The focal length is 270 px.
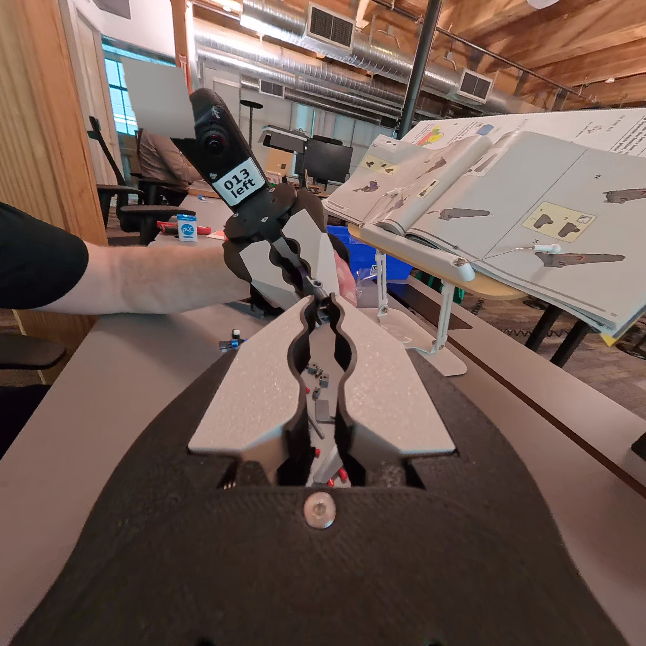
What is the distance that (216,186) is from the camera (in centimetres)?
22.6

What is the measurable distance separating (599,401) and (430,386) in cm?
54.3

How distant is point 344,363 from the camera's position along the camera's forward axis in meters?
0.108

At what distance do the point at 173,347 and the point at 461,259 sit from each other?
0.392 meters

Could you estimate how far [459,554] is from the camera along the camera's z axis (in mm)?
44

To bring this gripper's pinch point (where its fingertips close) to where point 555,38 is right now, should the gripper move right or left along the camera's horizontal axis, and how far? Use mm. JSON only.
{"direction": "right", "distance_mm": 3300}

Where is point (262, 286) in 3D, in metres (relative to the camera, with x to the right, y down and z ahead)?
(-0.042, -0.026, 0.190)

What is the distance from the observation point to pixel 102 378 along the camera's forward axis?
1.008ft

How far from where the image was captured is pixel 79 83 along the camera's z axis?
3.671 meters

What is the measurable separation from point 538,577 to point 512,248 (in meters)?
0.343

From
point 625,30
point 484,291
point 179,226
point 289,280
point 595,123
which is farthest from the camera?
point 625,30

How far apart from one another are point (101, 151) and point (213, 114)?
5.111 metres

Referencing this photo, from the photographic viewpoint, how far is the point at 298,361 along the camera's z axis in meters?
0.098

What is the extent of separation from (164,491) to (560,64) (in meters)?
7.845

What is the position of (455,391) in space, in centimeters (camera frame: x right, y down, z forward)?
(3.8, 2.0, 7.9)

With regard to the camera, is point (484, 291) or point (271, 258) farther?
point (484, 291)

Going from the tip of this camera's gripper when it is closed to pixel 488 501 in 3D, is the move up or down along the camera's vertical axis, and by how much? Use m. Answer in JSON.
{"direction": "down", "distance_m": 0.051}

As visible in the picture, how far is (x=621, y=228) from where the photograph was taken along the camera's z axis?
268mm

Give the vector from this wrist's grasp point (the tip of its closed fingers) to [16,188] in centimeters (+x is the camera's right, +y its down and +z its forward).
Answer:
(-63.9, -26.5, 41.3)

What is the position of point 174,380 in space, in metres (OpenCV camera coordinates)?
(-0.177, 0.068, 0.324)

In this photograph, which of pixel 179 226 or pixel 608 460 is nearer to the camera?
pixel 608 460

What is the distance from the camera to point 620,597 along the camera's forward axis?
20.5 centimetres

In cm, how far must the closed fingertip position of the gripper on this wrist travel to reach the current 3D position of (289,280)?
4.2

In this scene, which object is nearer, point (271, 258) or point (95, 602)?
point (95, 602)

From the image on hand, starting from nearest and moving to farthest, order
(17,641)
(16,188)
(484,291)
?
(17,641) → (484,291) → (16,188)

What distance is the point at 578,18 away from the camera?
3.584 m

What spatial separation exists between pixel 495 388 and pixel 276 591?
46.3cm
